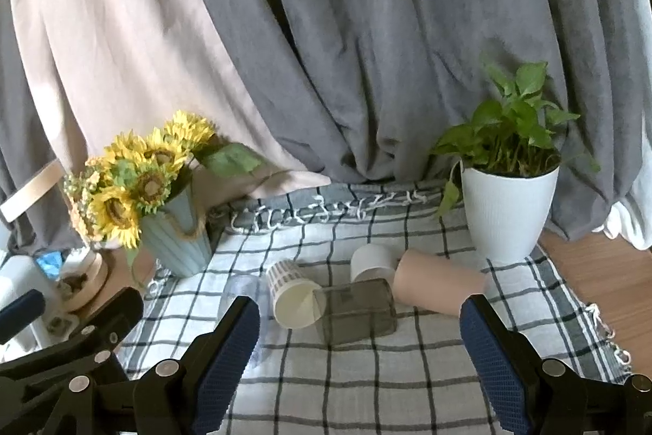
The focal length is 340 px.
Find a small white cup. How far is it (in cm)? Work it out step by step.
Pixel: (295, 310)
Opposite edges: (271, 298), (315, 290)
Apparent span = √((315 - 271)² + (298 - 290)²) = 45 px
Real span ≈ 5.7 cm
Depth = focal length · real span / apparent span = 340 · 5.7 / 45 = 43.1 cm
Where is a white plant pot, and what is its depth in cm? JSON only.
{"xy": [506, 210], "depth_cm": 39.4}
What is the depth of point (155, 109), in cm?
53.2
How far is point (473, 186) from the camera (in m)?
0.41
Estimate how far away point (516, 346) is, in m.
0.08
